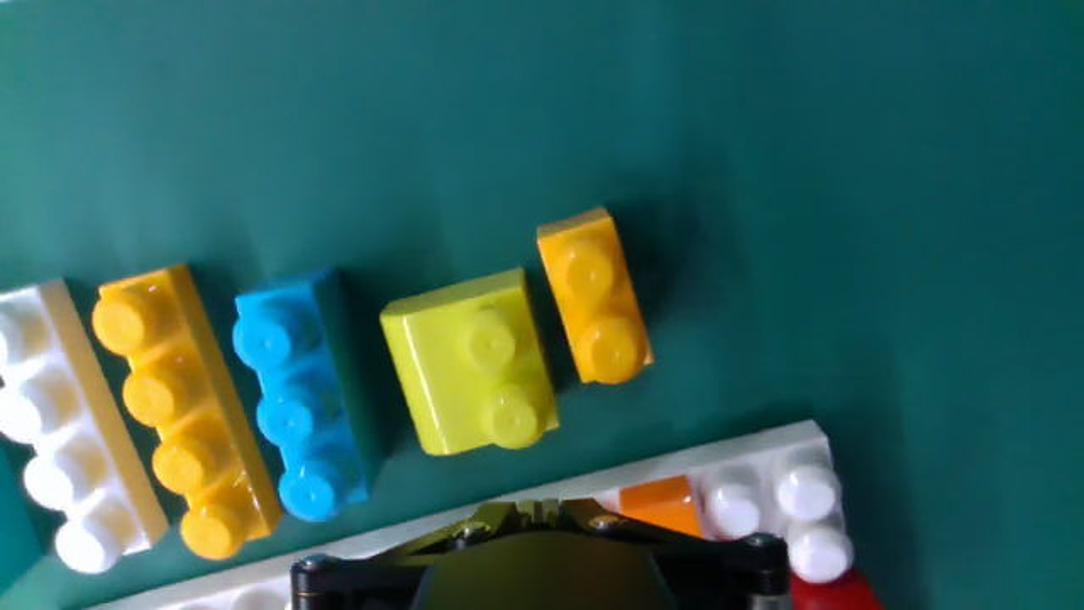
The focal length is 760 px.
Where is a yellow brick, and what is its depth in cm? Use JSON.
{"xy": [475, 358], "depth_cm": 30.4}
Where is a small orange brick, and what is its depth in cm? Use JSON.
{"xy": [593, 300], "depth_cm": 29.7}
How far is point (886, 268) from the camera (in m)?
0.346
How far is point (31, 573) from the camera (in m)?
0.379
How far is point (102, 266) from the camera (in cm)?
34.6
